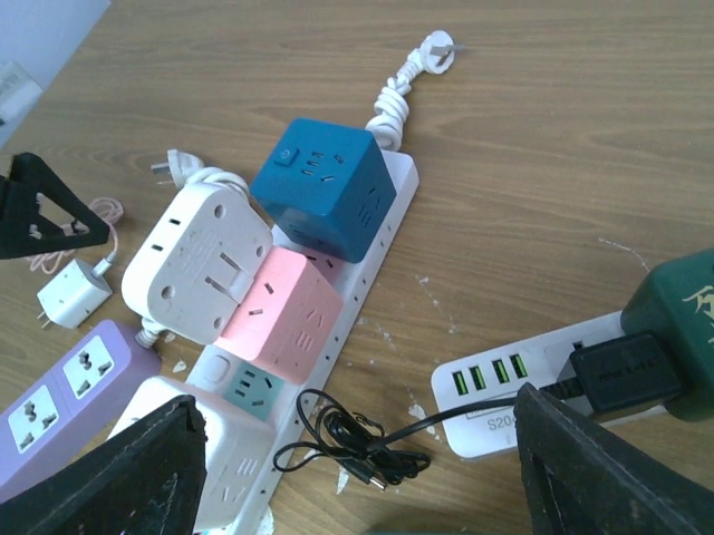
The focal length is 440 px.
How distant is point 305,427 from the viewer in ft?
0.887

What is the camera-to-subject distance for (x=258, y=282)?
22.1cm

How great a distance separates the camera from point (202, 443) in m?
0.087

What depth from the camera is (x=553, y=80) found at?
0.336 meters

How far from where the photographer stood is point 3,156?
0.521 meters

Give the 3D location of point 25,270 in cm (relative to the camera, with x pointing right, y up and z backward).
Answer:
(-32.3, -0.1, -41.8)

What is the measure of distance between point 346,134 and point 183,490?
207mm

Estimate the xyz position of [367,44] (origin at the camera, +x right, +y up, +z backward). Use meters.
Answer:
(0.009, 0.218, -0.419)

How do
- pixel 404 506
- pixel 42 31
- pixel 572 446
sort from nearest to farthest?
pixel 572 446
pixel 404 506
pixel 42 31

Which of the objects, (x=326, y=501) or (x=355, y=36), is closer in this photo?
(x=326, y=501)

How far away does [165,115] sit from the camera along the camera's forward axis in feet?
1.515

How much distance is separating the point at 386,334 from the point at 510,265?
92mm

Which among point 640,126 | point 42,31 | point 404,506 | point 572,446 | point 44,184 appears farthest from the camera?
point 42,31

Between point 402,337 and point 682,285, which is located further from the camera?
point 402,337

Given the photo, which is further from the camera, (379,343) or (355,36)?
(355,36)

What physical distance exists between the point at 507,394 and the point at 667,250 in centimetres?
13.7

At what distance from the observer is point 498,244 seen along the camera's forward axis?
290 millimetres

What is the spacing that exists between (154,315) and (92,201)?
334 millimetres

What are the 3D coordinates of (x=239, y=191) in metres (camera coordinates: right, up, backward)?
(-0.095, 0.062, -0.347)

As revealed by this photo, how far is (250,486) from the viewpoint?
23.2 cm

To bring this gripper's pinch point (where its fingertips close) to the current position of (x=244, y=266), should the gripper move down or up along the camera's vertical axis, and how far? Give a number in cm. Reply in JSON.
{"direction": "up", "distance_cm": 3.4}

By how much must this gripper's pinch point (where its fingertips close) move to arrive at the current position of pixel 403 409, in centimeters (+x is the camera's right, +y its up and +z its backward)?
(2.6, -5.1, -16.6)

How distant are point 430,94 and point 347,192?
7.05 inches

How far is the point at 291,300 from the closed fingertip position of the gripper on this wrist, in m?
0.127

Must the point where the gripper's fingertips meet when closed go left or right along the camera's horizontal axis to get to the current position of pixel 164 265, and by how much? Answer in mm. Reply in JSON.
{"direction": "left", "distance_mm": 76}

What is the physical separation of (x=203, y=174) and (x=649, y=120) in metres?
0.326

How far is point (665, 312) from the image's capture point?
165 millimetres
